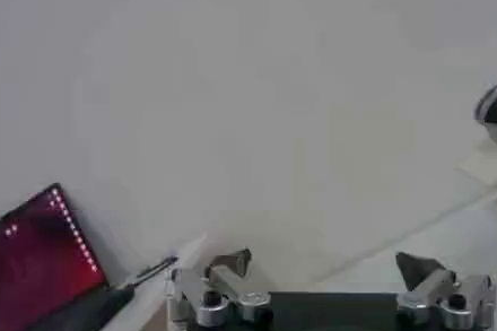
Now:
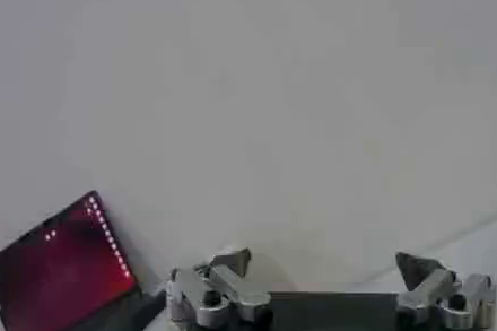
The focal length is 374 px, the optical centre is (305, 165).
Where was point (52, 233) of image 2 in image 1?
[13, 227]
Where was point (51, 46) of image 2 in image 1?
[5, 30]
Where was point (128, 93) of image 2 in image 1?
[90, 80]
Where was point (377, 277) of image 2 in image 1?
[348, 267]
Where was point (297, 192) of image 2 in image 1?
[268, 182]
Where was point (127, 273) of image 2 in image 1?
[93, 267]
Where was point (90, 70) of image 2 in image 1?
[49, 56]
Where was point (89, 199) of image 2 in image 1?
[52, 191]
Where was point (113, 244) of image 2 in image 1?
[79, 237]
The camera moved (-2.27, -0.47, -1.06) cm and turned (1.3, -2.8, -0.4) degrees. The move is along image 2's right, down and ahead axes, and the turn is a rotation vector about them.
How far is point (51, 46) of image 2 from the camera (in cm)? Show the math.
Same point in image 1: (5, 30)
Lens distortion: small
Without the rotation = (5, 30) rotated by (-1.3, 2.8, 0.4) degrees = (37, 42)
Disparity in x = 37 − 51 = -14 px
Pixels from centre = 37 − 305 = -268 px
Depth = (focal length × move right − pixels from centre × move ahead) / disparity = (374 × (-2.27) − (-268) × (-1.06)) / (-14) = (-848.98 − 284.08) / (-14) = -1133.06 / (-14) = 80.9 cm
